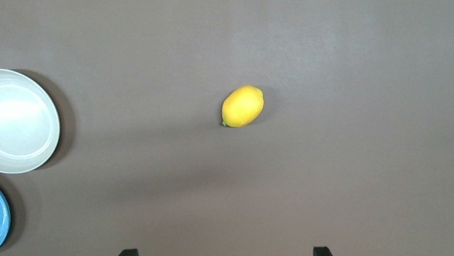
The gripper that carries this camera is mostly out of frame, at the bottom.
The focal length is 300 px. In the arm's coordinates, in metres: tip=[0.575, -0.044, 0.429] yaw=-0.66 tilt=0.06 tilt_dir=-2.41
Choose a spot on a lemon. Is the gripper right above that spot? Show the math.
Lemon: pixel (243, 104)
Spot straight below the gripper: (241, 135)
Error right in the picture ≈ 0.006 m
Error up in the picture ≈ 0.064 m
Picture right, in the arm's axes = (cos(yaw), sin(yaw)) = (cos(-0.66), sin(-0.66)) = (0.790, -0.613)
Picture up, in the arm's axes = (-sin(yaw), cos(yaw)) = (0.613, 0.790)
Move = error right * picture right + error up * picture up = 0.006 * (0.790, -0.613) + 0.064 * (0.613, 0.790) = (0.044, 0.047) m
Target = tip + move = (0.575, -0.044) + (0.044, 0.047) = (0.619, 0.003) m
Distance to move = sqrt(0.044^2 + 0.047^2) = 0.064 m
Lined up (within 0.02 m)? 0.064 >= 0.02, so no
